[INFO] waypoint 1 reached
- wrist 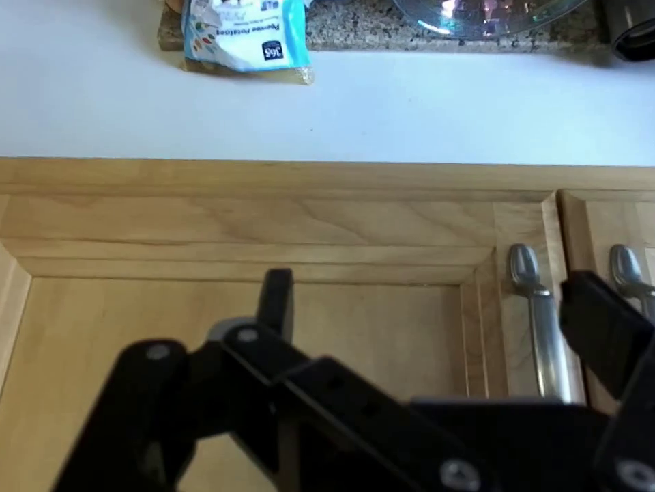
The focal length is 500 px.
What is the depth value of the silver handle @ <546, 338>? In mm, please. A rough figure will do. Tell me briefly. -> Somewhere near 231 millimetres.
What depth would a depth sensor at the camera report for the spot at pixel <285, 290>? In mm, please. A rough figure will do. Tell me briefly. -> Roughly 140 millimetres.
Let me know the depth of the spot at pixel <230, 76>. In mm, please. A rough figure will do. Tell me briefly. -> About 737 millimetres.
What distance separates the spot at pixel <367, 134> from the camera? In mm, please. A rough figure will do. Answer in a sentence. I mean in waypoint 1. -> Its depth is about 694 millimetres.
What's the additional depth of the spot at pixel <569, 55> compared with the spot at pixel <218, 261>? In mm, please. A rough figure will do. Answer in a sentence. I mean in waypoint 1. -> Depth difference is 450 millimetres.
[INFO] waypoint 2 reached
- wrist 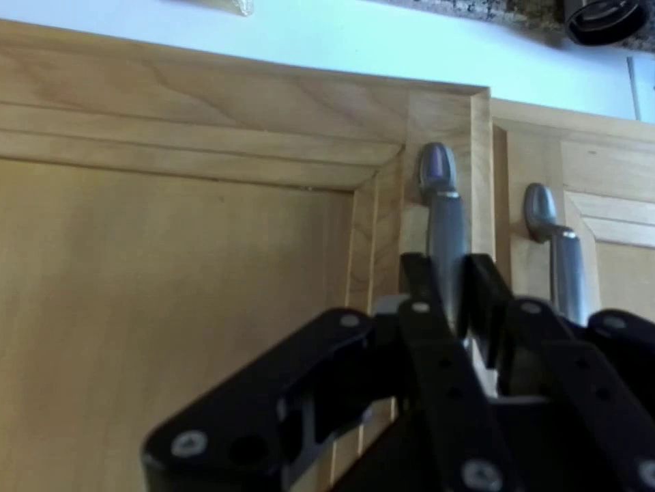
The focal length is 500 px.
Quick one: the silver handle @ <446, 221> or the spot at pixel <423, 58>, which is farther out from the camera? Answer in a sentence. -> The spot at pixel <423, 58> lies farther out.
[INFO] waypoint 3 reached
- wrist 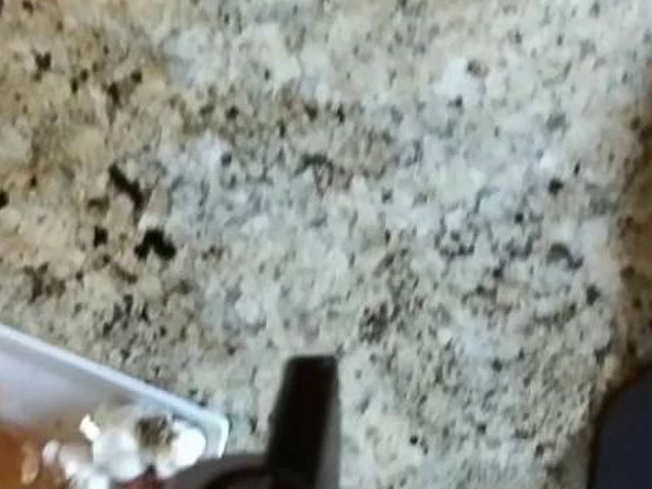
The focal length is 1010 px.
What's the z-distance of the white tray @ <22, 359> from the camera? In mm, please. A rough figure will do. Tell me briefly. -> Estimated at 684 millimetres.
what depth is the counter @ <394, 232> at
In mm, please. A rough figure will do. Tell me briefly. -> Somewhere near 608 millimetres.
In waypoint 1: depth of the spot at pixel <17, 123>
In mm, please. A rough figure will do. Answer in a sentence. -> I'd say 720 millimetres.
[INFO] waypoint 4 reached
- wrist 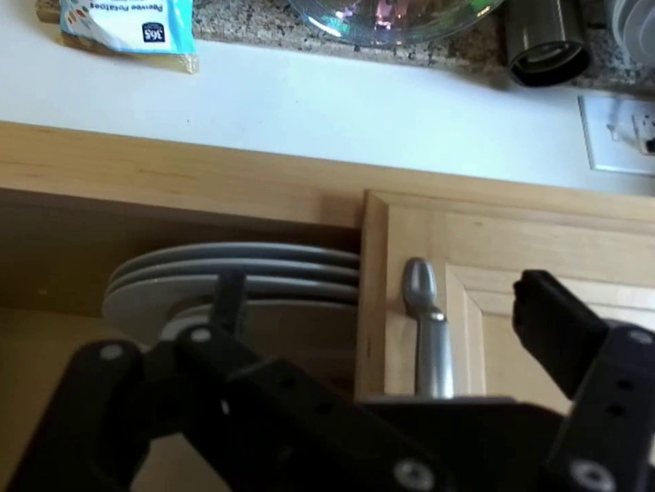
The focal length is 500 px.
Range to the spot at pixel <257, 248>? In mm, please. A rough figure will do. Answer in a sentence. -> It's about 253 millimetres away.
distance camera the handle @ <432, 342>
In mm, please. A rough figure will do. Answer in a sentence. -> That's 198 millimetres.
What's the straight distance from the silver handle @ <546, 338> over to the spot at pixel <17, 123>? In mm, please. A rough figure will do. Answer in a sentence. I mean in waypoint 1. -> The distance is about 761 millimetres.
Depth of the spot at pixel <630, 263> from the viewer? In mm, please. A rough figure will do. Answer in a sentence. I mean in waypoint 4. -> That's 251 millimetres.
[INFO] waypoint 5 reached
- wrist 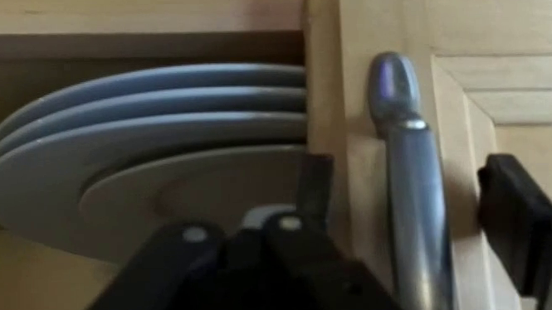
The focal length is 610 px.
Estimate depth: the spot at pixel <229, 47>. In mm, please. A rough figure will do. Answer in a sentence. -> I'd say 222 millimetres.
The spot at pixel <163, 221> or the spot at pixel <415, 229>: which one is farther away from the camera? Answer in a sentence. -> The spot at pixel <163, 221> lies farther out.
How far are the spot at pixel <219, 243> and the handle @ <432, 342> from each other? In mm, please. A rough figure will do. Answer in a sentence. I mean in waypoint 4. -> They're about 120 millimetres apart.
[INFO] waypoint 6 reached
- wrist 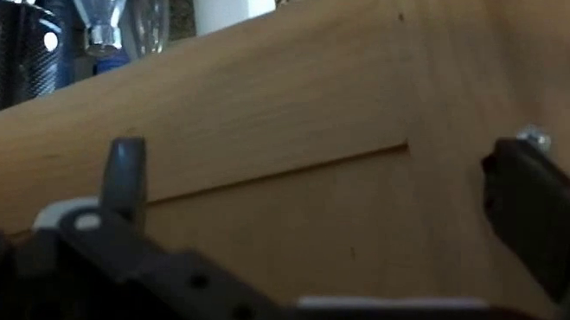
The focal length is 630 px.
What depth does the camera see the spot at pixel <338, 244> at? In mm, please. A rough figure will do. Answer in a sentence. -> I'd say 186 millimetres.
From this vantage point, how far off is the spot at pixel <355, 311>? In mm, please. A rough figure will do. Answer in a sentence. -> It's about 99 millimetres away.
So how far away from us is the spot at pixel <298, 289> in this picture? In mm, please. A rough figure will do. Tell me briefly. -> 188 millimetres or so.
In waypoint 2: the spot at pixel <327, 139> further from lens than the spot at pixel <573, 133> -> No.
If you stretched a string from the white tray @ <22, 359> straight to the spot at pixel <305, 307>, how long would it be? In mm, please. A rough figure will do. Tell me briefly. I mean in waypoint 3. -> Just about 193 millimetres.
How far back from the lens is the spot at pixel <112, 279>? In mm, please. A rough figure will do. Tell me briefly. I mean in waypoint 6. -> Roughly 97 millimetres from the viewpoint.
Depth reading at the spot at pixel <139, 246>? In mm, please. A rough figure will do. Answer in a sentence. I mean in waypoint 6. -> I'd estimate 106 millimetres.
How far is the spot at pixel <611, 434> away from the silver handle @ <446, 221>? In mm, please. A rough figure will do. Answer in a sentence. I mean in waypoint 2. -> I'd say 106 millimetres.
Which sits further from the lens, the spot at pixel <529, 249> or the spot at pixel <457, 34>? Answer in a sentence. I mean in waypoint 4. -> It's the spot at pixel <457, 34>.
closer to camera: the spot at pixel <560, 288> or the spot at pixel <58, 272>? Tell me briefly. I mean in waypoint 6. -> Looks like the spot at pixel <58, 272>.
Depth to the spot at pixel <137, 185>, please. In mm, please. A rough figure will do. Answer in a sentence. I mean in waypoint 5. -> Its depth is about 258 millimetres.
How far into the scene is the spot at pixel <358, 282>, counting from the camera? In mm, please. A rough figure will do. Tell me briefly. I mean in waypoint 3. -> Close to 626 millimetres.
